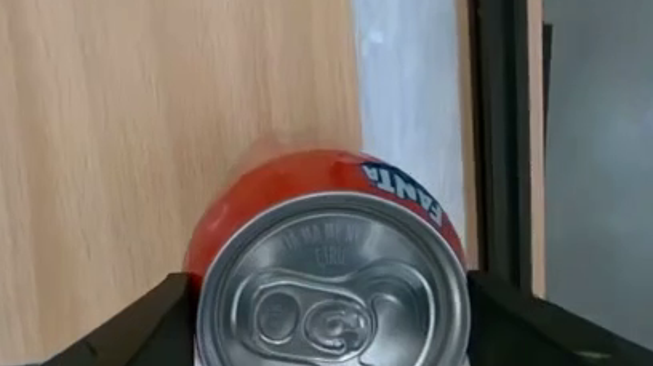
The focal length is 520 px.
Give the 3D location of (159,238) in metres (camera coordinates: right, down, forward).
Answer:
(-0.072, 0.024, 0.217)

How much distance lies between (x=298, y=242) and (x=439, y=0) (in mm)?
199

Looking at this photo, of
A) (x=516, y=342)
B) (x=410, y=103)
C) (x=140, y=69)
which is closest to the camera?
(x=516, y=342)

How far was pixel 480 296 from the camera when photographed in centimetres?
10.0

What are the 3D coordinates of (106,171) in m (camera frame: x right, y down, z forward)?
(-0.091, -0.005, 0.209)

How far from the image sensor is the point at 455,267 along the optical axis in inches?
3.92

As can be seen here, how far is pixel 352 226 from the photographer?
9.7 cm

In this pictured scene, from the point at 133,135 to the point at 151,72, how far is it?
2.6 centimetres

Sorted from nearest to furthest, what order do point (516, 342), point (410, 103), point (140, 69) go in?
1. point (516, 342)
2. point (140, 69)
3. point (410, 103)

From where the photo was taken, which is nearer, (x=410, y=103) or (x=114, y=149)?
(x=114, y=149)

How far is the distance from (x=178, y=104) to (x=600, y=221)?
122.0 cm

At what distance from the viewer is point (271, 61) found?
0.212 meters

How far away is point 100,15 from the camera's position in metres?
0.199

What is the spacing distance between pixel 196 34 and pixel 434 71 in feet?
0.395

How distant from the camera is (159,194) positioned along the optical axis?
21.4 cm

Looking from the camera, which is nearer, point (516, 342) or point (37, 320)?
point (516, 342)

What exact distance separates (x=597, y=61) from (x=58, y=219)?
1.185 metres

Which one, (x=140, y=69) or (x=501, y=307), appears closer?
(x=501, y=307)

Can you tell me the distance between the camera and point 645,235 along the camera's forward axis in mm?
1243

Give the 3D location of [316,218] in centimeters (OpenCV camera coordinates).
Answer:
(-0.2, 0.7, 9.6)

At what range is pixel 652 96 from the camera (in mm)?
1181

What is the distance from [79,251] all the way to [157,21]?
10.1cm

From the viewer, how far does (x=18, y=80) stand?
0.650ft
